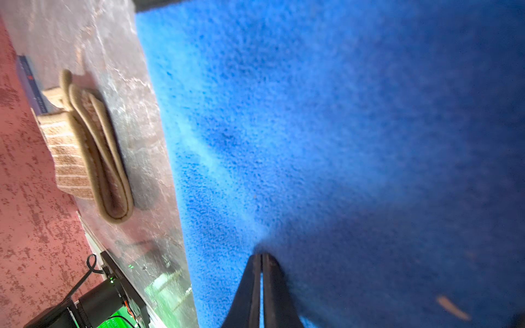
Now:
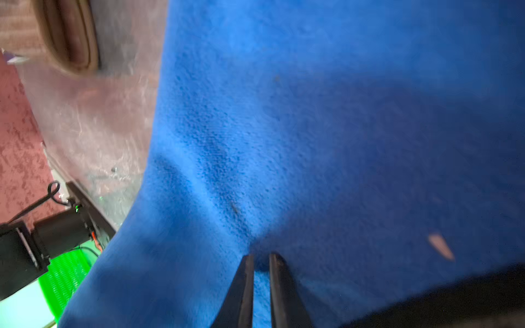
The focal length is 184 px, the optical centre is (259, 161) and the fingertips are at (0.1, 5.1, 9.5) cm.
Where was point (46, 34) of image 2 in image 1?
[97, 191]
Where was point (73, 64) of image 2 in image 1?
[116, 212]
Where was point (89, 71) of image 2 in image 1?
[127, 215]
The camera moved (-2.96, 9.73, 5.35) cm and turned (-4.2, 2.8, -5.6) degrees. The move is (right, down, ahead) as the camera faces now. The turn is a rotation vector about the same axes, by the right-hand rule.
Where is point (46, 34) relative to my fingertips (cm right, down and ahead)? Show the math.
In image 1: (97, 191)
Lens distortion: small, but non-square pixels can throw off triangulation
Depth ≈ 12.4 cm
Right of the camera ≈ -14.4 cm
Down from the camera ≈ -8.0 cm
From the fingertips = (right, down, depth) − fingertips = (-14.4, -8.0, 12.4) − (0.1, 5.1, 9.5) = (-14.5, -13.1, 2.9) cm
Between the fingers? no
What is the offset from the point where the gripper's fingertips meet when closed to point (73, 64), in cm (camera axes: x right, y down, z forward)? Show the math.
In image 1: (116, 212)
Lens distortion: small, but non-square pixels can throw off triangulation
Depth ≈ 13.8 cm
Right of the camera ≈ -13.9 cm
Down from the camera ≈ -6.8 cm
From the fingertips = (right, down, depth) − fingertips = (-13.9, -6.8, 13.8) − (0.1, 5.1, 9.5) = (-14.0, -11.9, 4.3) cm
Between the fingers? no
